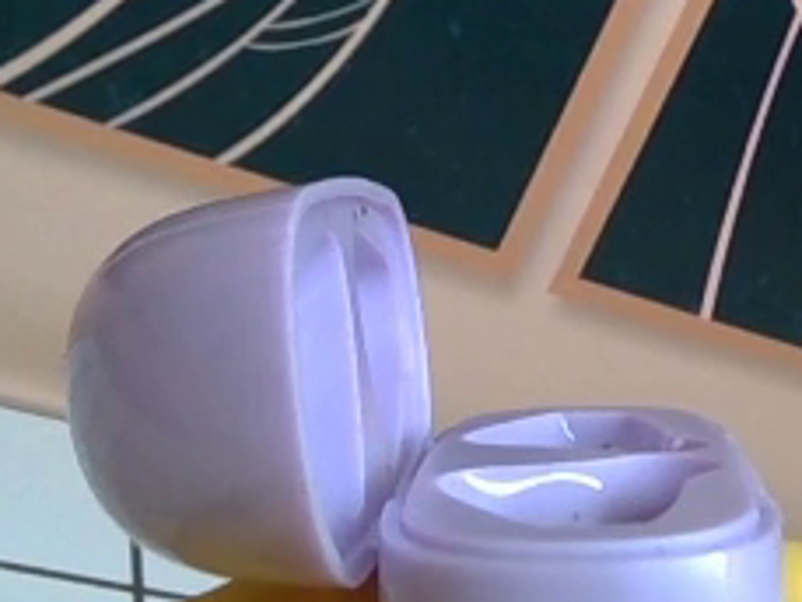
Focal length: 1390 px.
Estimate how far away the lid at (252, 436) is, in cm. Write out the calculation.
Physical span ~ 1.9 cm
Opposite edges: (234, 202), (263, 578)
Apparent span = sqrt((263 - 234)**2 + (578 - 202)**2) = 377 px
Depth = focal length * physical span / apparent span = 1390 * 1.9 / 377 = 7.0 cm
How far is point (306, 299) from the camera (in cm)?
7.1
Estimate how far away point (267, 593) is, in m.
0.079
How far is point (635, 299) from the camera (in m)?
0.664
